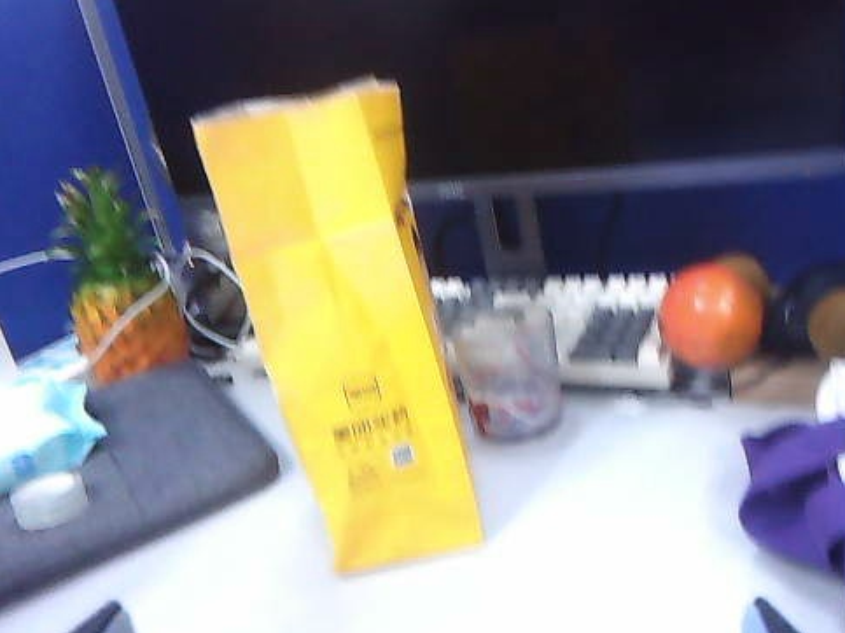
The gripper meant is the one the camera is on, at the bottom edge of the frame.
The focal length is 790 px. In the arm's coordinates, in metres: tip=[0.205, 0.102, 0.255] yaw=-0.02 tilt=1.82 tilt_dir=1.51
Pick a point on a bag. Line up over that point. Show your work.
Bag: at (335, 326)
Where the gripper would land: below the image
Offset right in the image: about -0.108 m
Offset up in the image: about 0.334 m
Image right, in the arm's axes = (cos(yaw), sin(yaw)) = (cos(-0.02), sin(-0.02)) = (1.000, -0.020)
Image up, in the arm's axes = (-sin(yaw), cos(yaw)) = (0.020, 1.000)
Move = offset right * image right + offset up * image up = -0.108 * (1.000, -0.020) + 0.334 * (0.020, 1.000) = (-0.101, 0.336) m
Goal = tip + move = (0.205, 0.102) + (-0.101, 0.336) = (0.104, 0.438) m
Length of the move = sqrt((-0.101)^2 + 0.336^2) = 0.351 m
Lined up before the move (within 0.02 m)? 0.351 >= 0.02, so no
